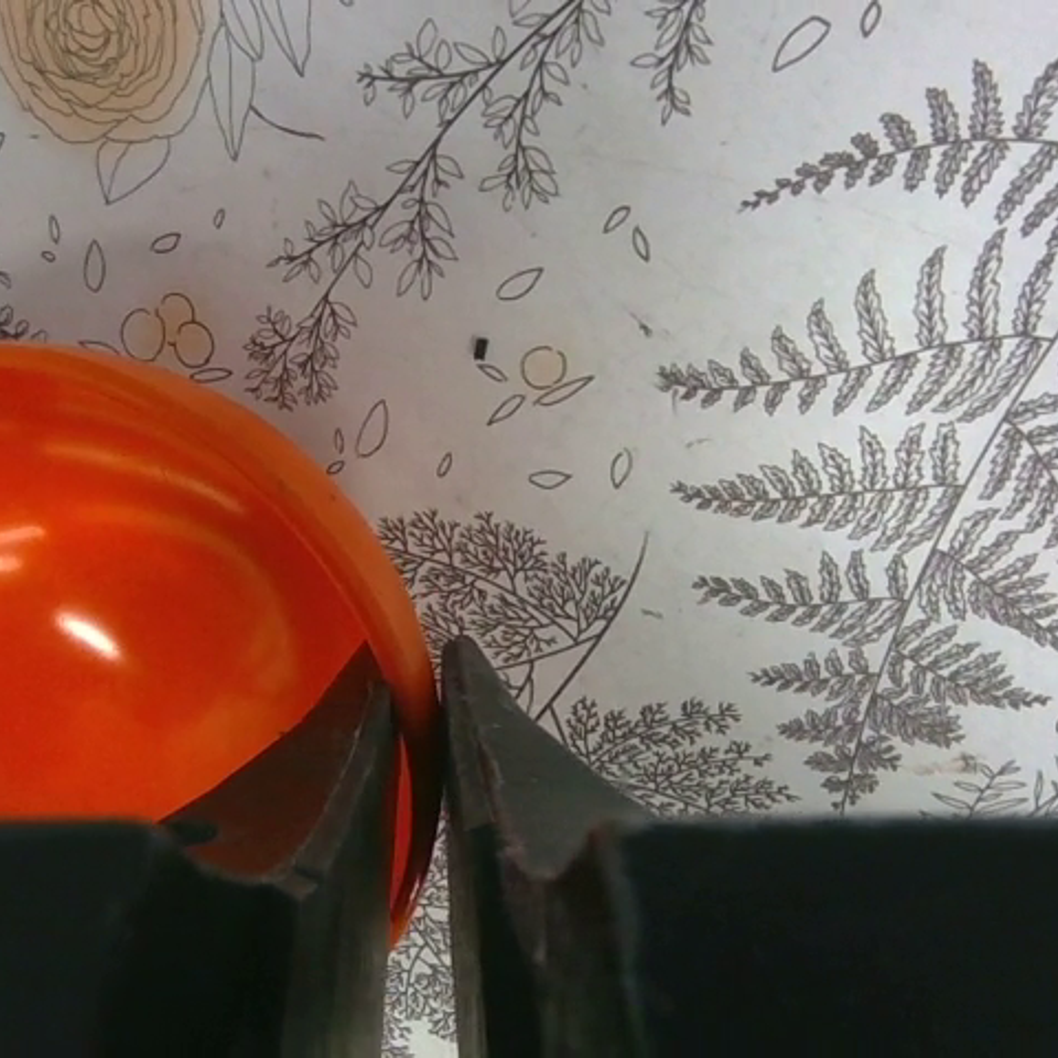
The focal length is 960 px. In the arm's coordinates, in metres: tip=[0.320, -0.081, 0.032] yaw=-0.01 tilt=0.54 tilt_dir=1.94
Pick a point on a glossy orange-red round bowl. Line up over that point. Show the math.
Glossy orange-red round bowl: at (69, 585)
Going straight down, the gripper lands at: (457, 581)
Gap right in the image ≈ -0.059 m
Gap up in the image ≈ 0.007 m
Image right, in the arm's axes = (cos(yaw), sin(yaw)) = (cos(-0.01), sin(-0.01)) = (1.000, -0.010)
Image up, in the arm's axes = (-sin(yaw), cos(yaw)) = (0.010, 1.000)
Move = gap right * image right + gap up * image up = -0.059 * (1.000, -0.010) + 0.007 * (0.010, 1.000) = (-0.059, 0.008) m
Target = tip + move = (0.320, -0.081) + (-0.059, 0.008) = (0.261, -0.073) m
Length of the move = sqrt((-0.059)^2 + 0.008^2) = 0.060 m
Lined up already (within 0.02 m)? 0.060 >= 0.02, so no
